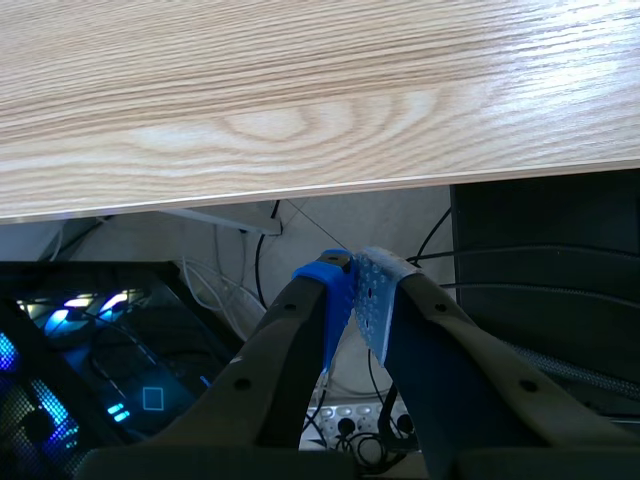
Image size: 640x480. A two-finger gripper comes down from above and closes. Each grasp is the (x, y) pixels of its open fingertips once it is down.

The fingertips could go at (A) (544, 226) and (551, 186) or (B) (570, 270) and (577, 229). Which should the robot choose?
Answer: B

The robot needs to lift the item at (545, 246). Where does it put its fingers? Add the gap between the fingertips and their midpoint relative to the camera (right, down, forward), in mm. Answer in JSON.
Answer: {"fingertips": [[565, 273], [570, 225]], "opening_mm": 40, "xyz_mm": [201, 1, 320]}

